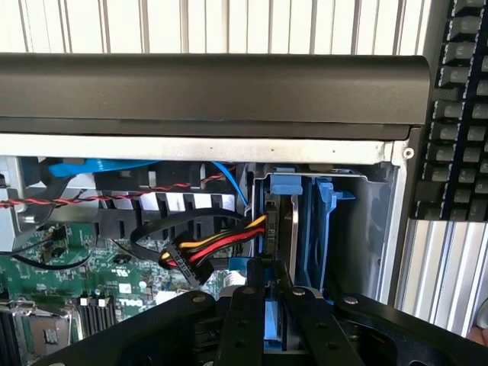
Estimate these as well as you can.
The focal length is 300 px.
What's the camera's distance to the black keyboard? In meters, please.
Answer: 0.280 metres.
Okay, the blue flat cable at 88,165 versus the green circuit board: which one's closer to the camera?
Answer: The blue flat cable.
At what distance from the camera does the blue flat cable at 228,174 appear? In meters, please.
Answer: 0.202 metres.
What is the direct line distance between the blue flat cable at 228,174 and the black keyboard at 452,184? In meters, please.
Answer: 0.221 metres.
